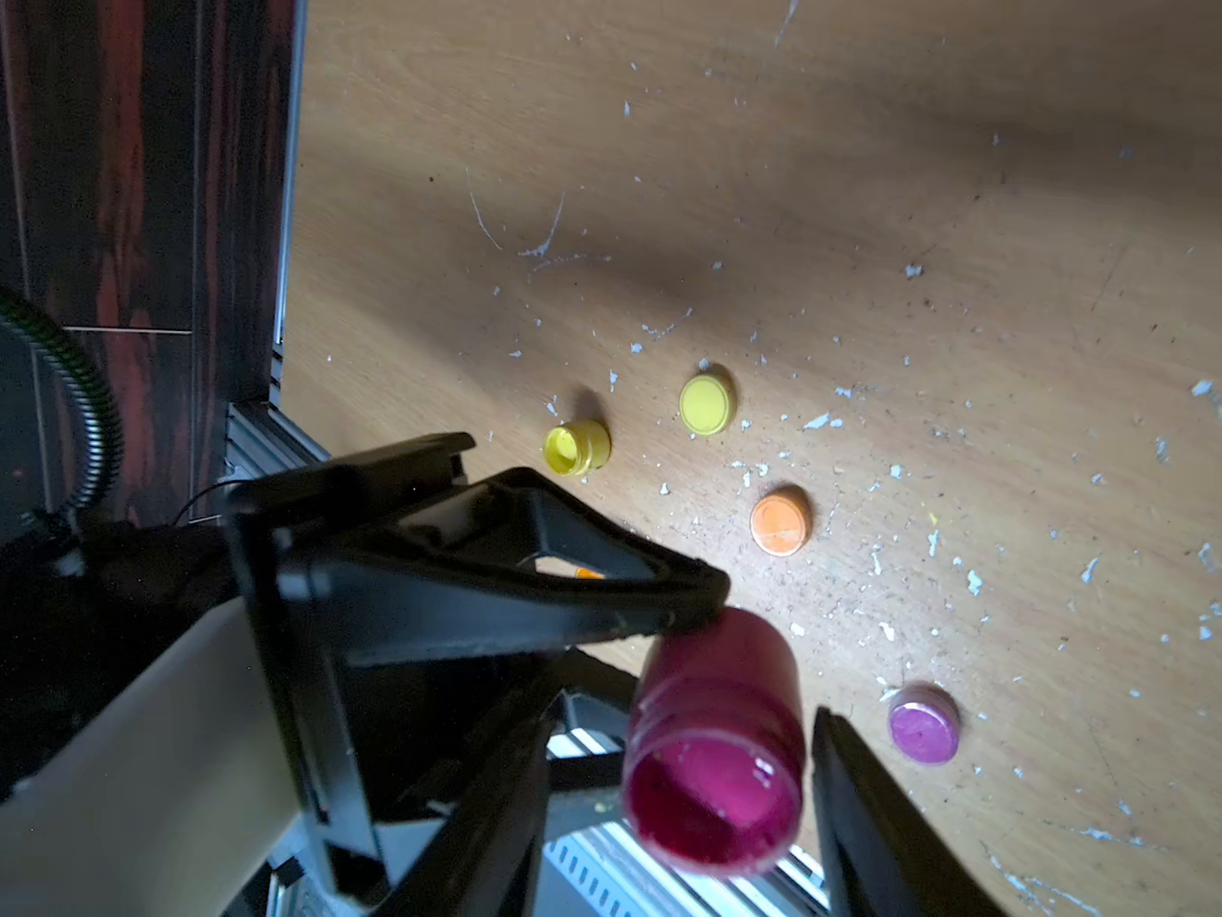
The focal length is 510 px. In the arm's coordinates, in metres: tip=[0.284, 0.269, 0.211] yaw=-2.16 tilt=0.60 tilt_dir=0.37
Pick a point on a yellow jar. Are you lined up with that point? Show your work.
Yellow jar: pixel (574, 448)
Going straight down, the gripper lands at: (669, 746)
Error right in the picture ≈ -0.164 m
Error up in the picture ≈ 0.023 m
Picture right, in the arm's axes = (cos(yaw), sin(yaw)) = (cos(-2.16), sin(-2.16)) = (-0.556, -0.831)
Picture up, in the arm's axes = (-sin(yaw), cos(yaw)) = (0.831, -0.556)
Move = error right × picture right + error up × picture up = -0.164 × (-0.556, -0.831) + 0.023 × (0.831, -0.556) = (0.110, 0.123) m
Goal = tip + move = (0.284, 0.269) + (0.110, 0.123) = (0.394, 0.392) m
Length of the move = √(0.110² + 0.123²) = 0.165 m
Lined up (within 0.02 m)? 0.165 ≥ 0.02, so no
